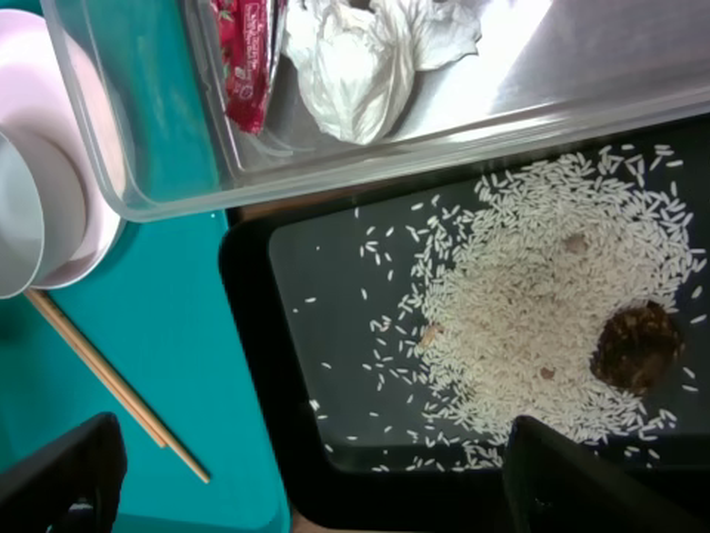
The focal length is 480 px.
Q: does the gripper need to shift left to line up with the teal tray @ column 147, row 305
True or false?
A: True.
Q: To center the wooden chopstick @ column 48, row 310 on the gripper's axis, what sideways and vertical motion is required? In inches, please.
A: Left by 8.2 inches and down by 4.5 inches.
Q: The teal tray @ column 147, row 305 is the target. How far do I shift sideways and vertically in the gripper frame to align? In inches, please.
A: Left by 4.7 inches and down by 3.9 inches.
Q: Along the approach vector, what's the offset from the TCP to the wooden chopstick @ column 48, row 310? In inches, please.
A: 9.8 inches.
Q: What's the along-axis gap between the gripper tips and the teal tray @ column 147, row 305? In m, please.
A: 0.227 metres.
